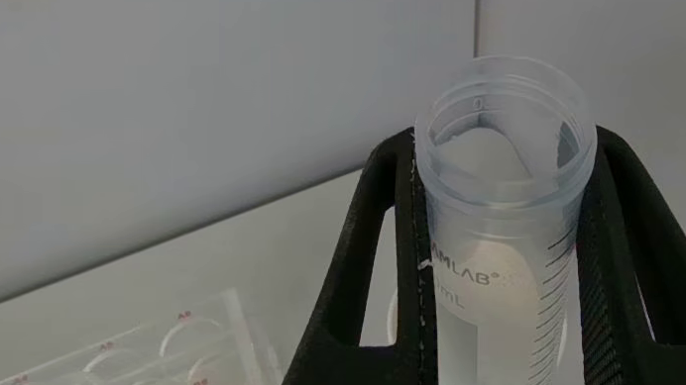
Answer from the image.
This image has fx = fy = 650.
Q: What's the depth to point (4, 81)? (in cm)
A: 33.3 cm.
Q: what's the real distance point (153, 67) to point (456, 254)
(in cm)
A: 25.2 cm.
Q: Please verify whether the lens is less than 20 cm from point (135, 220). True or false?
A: False.
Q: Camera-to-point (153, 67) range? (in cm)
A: 35.5 cm.
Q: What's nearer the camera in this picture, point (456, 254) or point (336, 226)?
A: Point (456, 254).
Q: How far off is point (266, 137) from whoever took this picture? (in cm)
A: 41.8 cm.
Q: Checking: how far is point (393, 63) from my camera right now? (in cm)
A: 40.9 cm.
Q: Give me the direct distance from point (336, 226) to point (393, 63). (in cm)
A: 11.1 cm.
